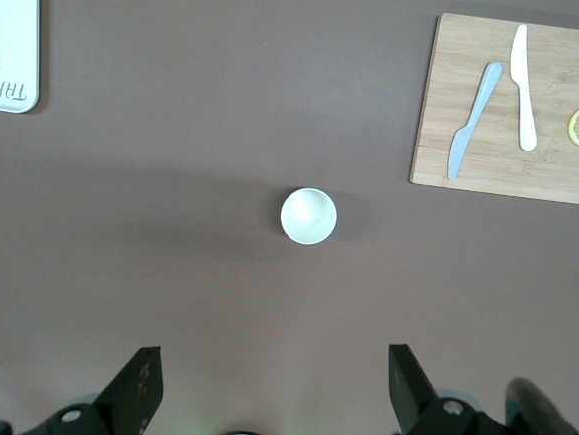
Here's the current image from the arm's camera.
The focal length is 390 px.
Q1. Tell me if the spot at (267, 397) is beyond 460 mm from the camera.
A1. Yes.

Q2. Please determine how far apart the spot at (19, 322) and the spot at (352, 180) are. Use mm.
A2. 607 mm.

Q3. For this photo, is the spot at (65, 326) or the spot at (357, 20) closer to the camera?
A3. The spot at (357, 20).

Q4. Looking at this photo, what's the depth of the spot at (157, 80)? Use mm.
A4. 569 mm.

